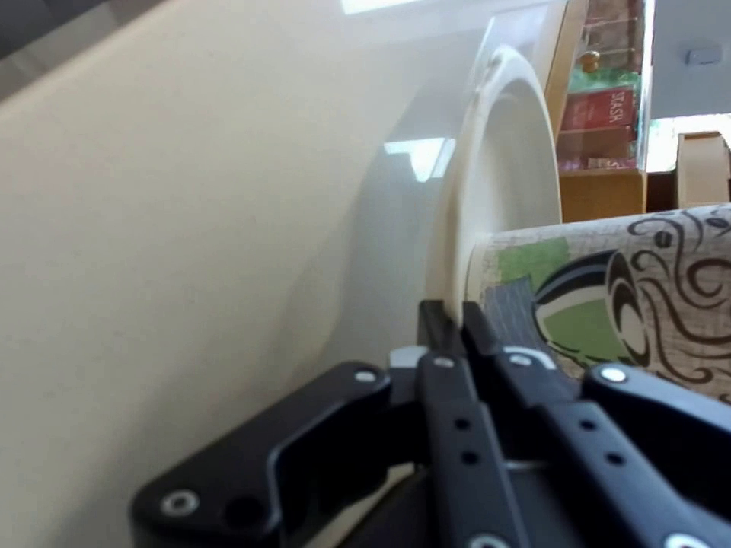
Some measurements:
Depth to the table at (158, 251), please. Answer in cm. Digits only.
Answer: 12.9
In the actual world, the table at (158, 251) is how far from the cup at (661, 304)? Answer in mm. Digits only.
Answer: 157
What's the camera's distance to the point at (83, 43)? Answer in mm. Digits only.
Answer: 119
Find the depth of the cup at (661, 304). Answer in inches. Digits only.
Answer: 7.4
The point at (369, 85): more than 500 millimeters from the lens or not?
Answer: No
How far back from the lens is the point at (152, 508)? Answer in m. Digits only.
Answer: 0.082
